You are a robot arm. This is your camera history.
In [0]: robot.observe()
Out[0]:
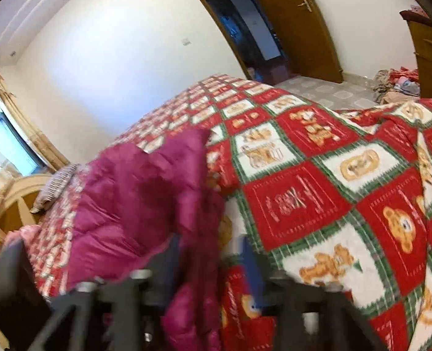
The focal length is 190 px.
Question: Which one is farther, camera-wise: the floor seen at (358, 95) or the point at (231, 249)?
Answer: In this photo, of the floor seen at (358, 95) and the point at (231, 249), the more distant one is the floor seen at (358, 95).

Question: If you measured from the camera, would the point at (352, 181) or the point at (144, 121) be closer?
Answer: The point at (352, 181) and the point at (144, 121) differ in depth, and the closer of them is the point at (352, 181).

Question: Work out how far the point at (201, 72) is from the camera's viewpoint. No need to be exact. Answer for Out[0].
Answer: The distance from the camera to the point at (201, 72) is 189 cm.

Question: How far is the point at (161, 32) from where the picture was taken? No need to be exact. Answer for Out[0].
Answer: The point at (161, 32) lies at roughly 156 cm from the camera.

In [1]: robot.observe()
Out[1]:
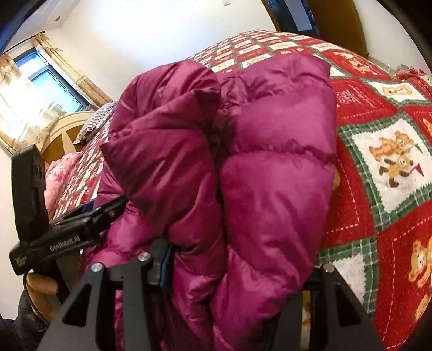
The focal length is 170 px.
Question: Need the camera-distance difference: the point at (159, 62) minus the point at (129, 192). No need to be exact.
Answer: The point at (159, 62) is farther from the camera than the point at (129, 192) by 153 cm.

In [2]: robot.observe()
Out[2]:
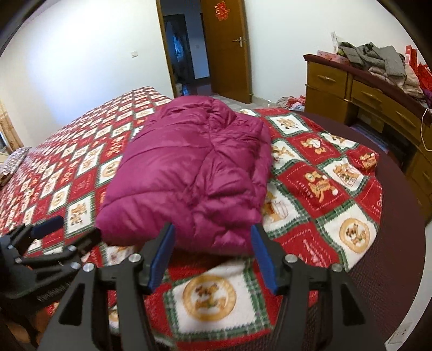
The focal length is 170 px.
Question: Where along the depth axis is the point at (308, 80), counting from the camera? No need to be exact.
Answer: The picture puts the point at (308, 80) at a depth of 73 cm.

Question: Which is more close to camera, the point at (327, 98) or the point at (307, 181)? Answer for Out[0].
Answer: Of the two, the point at (327, 98) and the point at (307, 181), the one nearest the camera is the point at (307, 181).

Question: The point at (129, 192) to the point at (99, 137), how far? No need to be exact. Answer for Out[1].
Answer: The point at (129, 192) and the point at (99, 137) sit about 106 cm from each other.

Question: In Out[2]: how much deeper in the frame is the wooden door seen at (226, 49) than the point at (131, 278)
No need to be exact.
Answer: Taking the point at (131, 278) as the reference, the wooden door seen at (226, 49) is farther away by 164 cm.

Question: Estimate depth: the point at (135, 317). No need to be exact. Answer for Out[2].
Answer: The estimated depth of the point at (135, 317) from the camera is 4 cm.

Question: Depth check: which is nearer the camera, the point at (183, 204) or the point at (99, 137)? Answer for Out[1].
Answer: Comparing the point at (183, 204) and the point at (99, 137), the smaller distance from the camera belongs to the point at (183, 204).

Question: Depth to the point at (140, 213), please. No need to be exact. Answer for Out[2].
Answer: From the lens, the point at (140, 213) is about 13 cm away.

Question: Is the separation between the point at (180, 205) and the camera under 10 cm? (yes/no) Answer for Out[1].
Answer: yes

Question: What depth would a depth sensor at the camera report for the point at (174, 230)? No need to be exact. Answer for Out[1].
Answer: From the lens, the point at (174, 230) is about 8 cm away.

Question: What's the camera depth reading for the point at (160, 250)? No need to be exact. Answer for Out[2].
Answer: The distance from the camera to the point at (160, 250) is 8 cm.

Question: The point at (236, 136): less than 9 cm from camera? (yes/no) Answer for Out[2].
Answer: no

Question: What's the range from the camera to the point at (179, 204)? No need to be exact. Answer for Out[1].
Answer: The camera sees the point at (179, 204) at a depth of 7 cm.

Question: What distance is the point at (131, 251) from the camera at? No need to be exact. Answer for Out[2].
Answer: From the lens, the point at (131, 251) is about 18 cm away.

